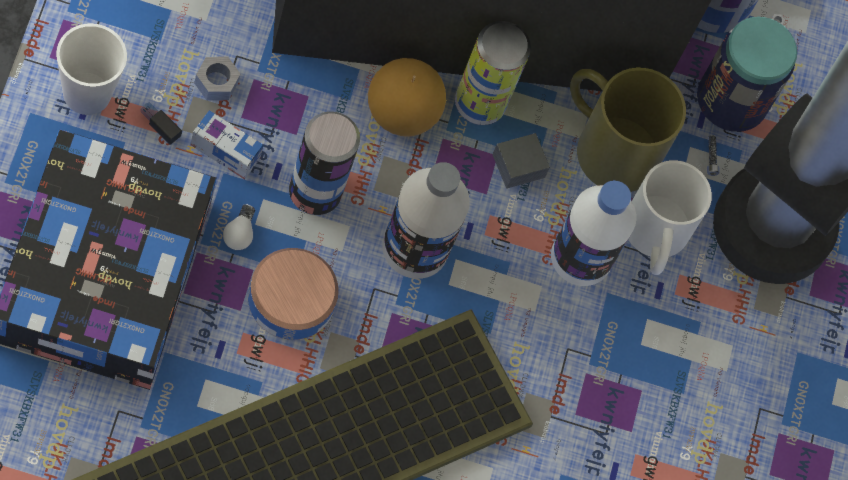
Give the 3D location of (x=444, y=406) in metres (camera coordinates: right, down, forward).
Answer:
(0.020, 0.160, 2.714)

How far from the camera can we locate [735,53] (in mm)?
2799

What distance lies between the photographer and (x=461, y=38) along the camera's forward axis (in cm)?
280.6

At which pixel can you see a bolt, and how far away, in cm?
[712,157], 287.7 cm

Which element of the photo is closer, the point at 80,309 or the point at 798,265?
the point at 80,309

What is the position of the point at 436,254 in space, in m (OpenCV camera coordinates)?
(0.012, 0.014, 2.730)

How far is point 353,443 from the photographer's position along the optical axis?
8.807ft

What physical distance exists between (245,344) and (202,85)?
271 millimetres

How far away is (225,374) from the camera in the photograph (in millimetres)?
2709

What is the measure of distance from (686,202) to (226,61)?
18.96 inches

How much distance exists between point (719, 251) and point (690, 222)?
9.9 centimetres

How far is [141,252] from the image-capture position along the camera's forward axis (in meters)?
2.68

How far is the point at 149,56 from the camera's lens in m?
2.83

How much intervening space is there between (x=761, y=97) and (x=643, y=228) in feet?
0.59

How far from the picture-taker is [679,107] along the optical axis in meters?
2.79

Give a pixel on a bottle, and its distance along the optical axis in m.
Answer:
(426, 221), 2.668 m

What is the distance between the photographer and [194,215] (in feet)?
8.87
